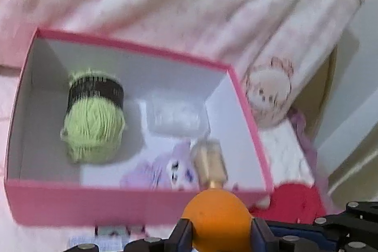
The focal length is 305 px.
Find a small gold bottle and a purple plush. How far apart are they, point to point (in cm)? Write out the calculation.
Small gold bottle: at (210, 162), depth ≈ 41.1 cm
Purple plush: at (162, 171), depth ≈ 38.6 cm
Gap in the image plane ≈ 6.2 cm
Depth gap = 41.1 − 38.6 = 2.5 cm
Total distance = √(gap in the image plane² + depth gap²) = √(6.2² + 2.5²) = 6.7 cm
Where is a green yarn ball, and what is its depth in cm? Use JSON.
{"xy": [93, 127], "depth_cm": 31.8}
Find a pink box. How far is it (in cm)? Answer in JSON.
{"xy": [135, 198], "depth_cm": 28.6}
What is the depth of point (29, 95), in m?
0.337
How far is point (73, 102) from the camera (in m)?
0.330
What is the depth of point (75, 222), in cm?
30.4
